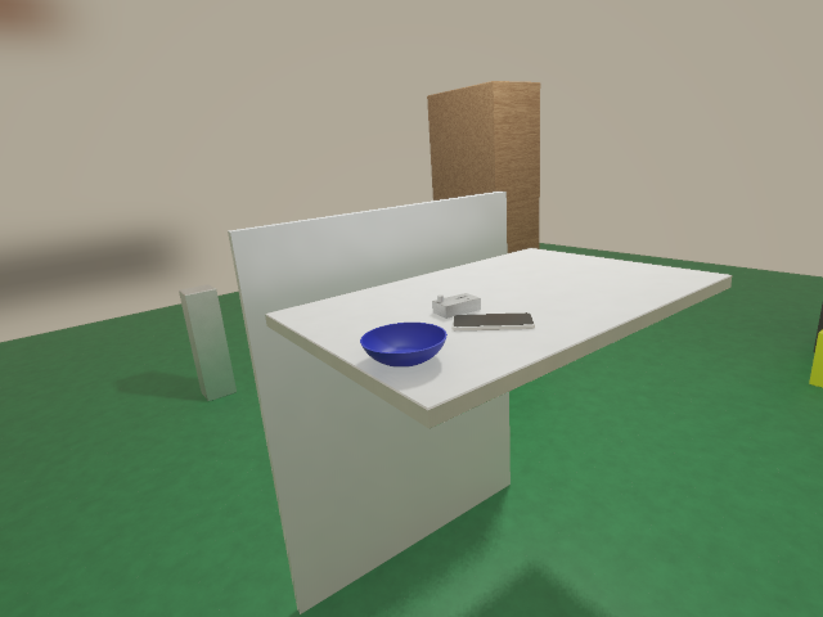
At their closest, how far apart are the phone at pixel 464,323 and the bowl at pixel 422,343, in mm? About 78 mm
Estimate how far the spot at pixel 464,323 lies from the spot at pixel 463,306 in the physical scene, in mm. About 77 mm
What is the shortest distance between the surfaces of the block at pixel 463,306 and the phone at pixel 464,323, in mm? About 13 mm
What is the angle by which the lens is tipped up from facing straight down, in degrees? About 73 degrees
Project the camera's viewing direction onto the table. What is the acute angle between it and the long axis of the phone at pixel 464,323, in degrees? About 82 degrees
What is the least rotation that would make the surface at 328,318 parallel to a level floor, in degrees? About 0 degrees
